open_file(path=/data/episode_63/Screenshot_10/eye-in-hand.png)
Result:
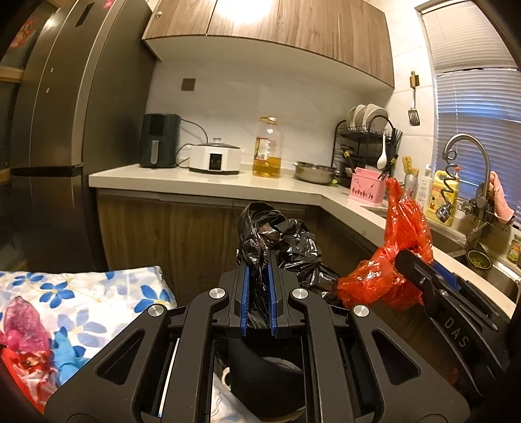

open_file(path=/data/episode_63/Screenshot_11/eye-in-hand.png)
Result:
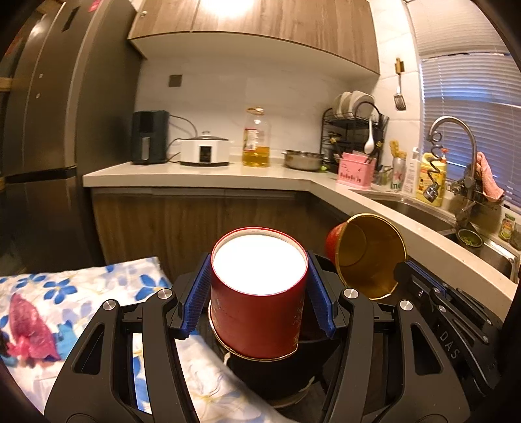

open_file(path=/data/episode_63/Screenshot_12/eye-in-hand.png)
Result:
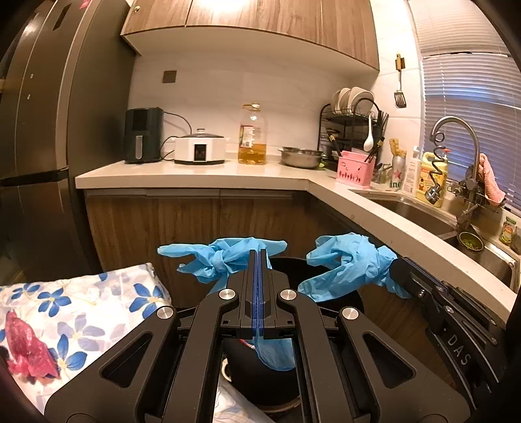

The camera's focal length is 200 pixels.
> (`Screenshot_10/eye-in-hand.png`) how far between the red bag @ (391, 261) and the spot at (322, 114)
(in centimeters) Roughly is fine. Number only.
135
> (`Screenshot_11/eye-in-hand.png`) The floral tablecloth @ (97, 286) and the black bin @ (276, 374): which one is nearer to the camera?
black bin
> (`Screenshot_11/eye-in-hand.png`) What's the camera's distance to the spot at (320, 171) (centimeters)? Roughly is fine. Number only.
123
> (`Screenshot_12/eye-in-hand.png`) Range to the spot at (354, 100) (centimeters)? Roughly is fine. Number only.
91
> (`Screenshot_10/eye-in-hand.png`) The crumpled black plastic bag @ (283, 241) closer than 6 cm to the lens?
No
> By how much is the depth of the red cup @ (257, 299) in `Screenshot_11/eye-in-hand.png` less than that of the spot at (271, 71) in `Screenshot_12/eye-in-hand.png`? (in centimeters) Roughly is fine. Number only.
102
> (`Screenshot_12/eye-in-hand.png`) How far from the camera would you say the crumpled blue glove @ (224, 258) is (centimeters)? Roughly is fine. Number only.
15
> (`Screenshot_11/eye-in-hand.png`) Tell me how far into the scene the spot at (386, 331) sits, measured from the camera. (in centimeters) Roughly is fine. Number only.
6
